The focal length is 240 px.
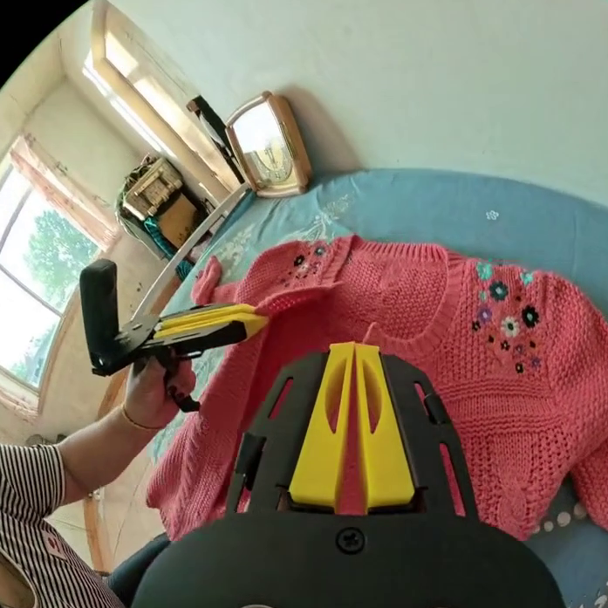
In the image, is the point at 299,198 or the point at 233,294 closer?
the point at 233,294

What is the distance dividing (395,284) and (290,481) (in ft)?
0.93

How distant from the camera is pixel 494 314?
0.639ft

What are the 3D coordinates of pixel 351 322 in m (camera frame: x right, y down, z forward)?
(0.060, 0.023, 0.310)

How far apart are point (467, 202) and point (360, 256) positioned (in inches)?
7.78

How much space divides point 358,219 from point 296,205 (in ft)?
0.88

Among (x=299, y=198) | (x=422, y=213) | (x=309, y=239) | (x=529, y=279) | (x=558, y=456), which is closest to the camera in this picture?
(x=558, y=456)

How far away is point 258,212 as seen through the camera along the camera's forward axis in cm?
79.4

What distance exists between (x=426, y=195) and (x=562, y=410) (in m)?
0.39

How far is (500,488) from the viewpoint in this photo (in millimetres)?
110

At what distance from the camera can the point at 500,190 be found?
0.29m

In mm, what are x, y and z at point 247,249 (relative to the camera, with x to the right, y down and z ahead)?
(-159, -154, 677)

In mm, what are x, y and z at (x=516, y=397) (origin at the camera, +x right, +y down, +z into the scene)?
(183, 74, 145)

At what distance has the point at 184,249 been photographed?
838 millimetres

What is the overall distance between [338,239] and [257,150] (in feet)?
1.82

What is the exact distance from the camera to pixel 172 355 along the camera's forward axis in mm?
211

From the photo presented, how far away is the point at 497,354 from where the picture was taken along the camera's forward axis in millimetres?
176

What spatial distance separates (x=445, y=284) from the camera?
0.856 feet

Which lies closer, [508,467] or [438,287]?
[508,467]

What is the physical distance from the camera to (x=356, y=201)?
49.6 centimetres

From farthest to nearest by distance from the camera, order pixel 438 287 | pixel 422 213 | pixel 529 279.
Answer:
pixel 422 213 → pixel 438 287 → pixel 529 279

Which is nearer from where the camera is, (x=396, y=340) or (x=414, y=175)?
(x=396, y=340)

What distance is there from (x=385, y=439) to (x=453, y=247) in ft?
1.02
